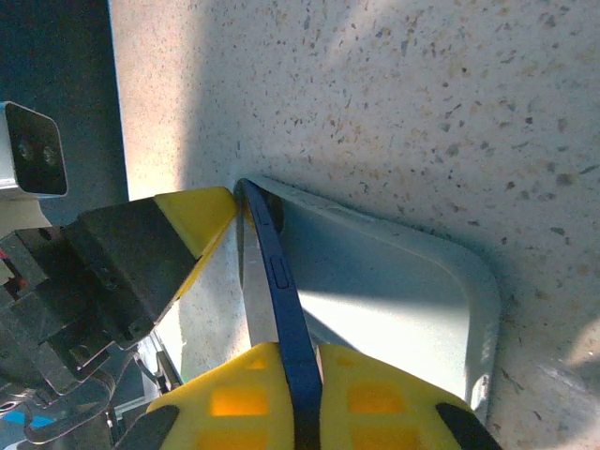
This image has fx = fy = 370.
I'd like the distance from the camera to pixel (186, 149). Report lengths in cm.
Somewhere near 29.8 cm.

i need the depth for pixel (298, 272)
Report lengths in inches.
6.7 in from the camera.

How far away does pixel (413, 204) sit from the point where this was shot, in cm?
Maybe 11.7 cm.

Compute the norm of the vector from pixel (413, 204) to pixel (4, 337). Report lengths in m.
About 0.184 m, straight-line.

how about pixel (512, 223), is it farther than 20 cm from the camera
no

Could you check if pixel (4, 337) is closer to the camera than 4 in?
no

